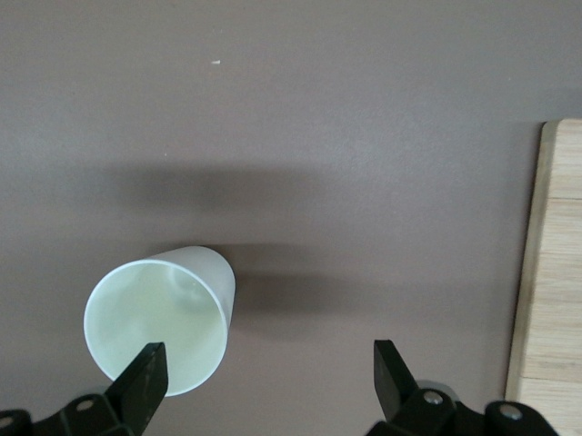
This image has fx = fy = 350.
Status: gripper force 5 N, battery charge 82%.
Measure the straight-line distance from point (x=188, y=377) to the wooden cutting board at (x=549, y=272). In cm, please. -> approx 24.2 centimeters
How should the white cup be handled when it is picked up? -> It should be grasped gently by its wall so that it is neither crushed nor knocked over.
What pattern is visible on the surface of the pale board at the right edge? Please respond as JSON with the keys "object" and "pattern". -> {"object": "pale board", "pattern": "wood grain"}
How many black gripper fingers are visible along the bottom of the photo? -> Two black gripper fingers are visible.
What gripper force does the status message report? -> The reported gripper force is 5 N.
